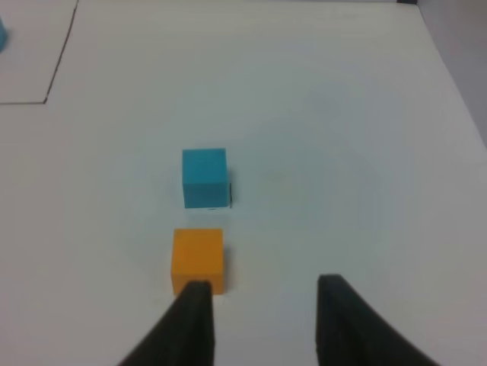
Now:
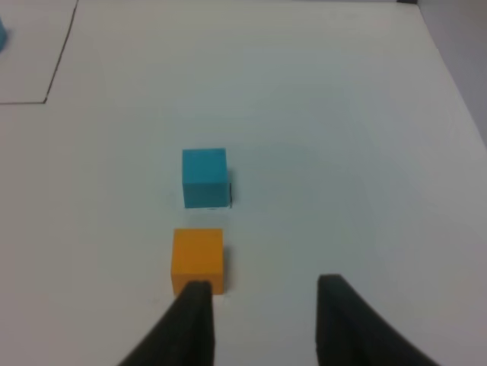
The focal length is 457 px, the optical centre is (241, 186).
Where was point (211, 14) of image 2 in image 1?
[211, 14]
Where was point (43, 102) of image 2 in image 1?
[43, 102]
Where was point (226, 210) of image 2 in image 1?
[226, 210]
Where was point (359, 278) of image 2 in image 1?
[359, 278]
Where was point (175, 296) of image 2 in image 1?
[175, 297]
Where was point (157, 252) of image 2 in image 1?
[158, 252]
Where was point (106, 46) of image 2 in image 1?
[106, 46]
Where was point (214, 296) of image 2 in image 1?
[214, 296]
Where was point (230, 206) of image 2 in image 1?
[230, 206]
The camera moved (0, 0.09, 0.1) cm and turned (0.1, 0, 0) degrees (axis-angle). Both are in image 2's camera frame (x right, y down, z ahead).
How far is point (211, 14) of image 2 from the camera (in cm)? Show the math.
Same point in image 1: (211, 14)
Lens distortion: small
With the camera's turn undone = (211, 14) rotated by (-0.1, 0, 0) degrees = (211, 15)
Shift in y = 15 - 14 = 1 px, too small to triangulate
Depth by eye: about 65.0 cm
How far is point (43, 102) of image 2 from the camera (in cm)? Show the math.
Same point in image 1: (43, 102)
Lens distortion: small
With the camera's turn undone = (43, 102) rotated by (-0.1, 0, 0) degrees = (43, 103)
Shift in y = 103 - 102 = 1 px, too small to triangulate
Depth by eye: about 51.4 cm
